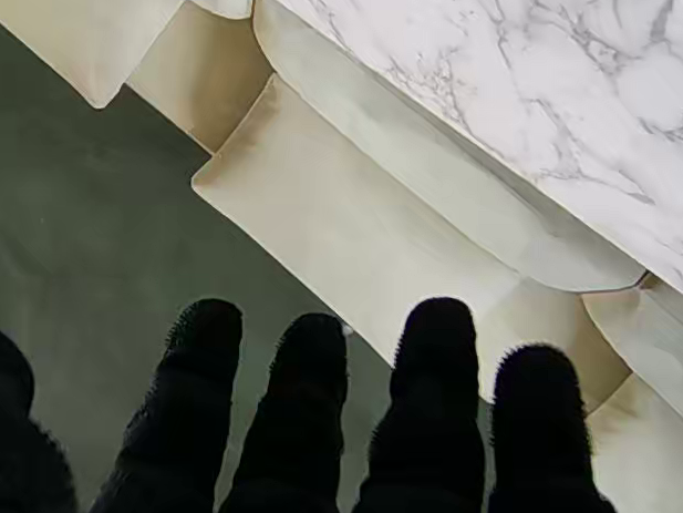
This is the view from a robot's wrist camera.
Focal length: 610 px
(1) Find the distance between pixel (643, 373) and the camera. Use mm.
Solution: ~586 mm.
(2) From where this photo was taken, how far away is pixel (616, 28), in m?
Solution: ~0.224 m.
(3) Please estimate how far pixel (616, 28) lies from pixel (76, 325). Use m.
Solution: ~0.573 m.
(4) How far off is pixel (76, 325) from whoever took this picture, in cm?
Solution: ~62.3 cm.
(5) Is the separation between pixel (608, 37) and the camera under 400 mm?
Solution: Yes.
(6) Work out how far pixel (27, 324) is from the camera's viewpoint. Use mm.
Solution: ~619 mm.
